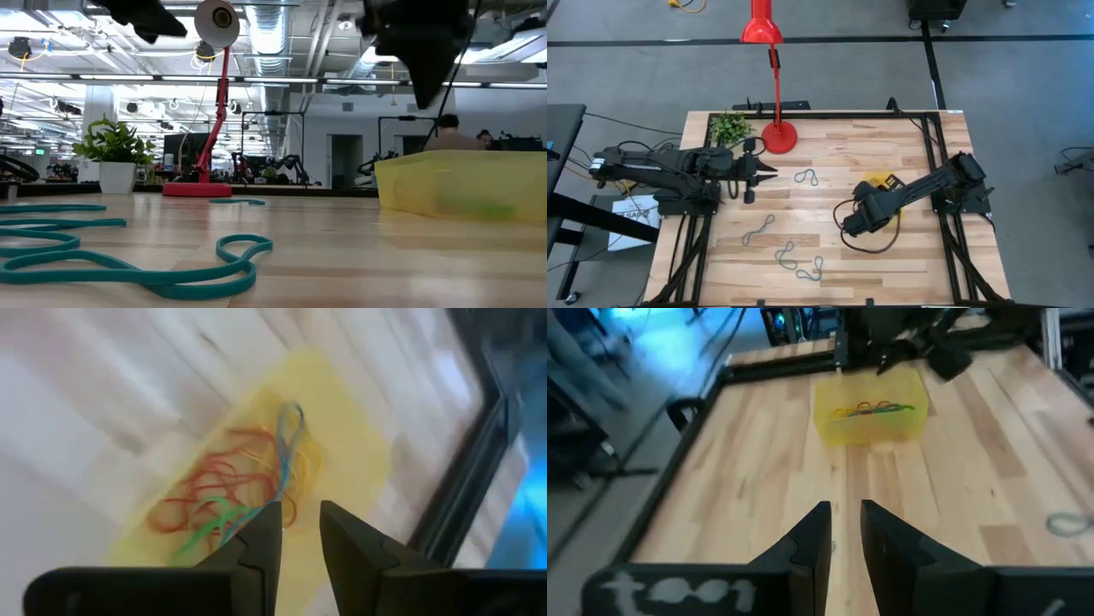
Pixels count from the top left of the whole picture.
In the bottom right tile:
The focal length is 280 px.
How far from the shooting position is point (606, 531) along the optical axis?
5.137 ft

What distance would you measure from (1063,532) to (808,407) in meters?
0.463

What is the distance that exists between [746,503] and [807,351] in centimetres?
51.6

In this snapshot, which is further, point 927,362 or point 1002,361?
point 1002,361

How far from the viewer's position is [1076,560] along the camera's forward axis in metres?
0.304

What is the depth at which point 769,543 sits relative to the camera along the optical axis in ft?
1.274

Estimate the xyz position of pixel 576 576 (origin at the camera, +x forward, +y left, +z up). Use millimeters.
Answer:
(1400, 1255, -572)

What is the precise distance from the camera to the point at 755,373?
2.382 feet

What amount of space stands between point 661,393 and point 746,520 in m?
2.756

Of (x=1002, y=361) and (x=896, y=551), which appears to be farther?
(x=1002, y=361)

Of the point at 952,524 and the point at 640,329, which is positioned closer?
the point at 952,524

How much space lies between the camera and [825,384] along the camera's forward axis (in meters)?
0.529

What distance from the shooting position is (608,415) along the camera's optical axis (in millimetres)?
2536

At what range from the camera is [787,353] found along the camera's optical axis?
0.797 m

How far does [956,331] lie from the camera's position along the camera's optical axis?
0.672 metres

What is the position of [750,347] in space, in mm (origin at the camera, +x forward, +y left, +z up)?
(3009, 781, 1285)

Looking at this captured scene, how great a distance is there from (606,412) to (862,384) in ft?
9.625

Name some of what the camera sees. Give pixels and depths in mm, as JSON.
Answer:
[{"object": "bin", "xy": [871, 416], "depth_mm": 439}]
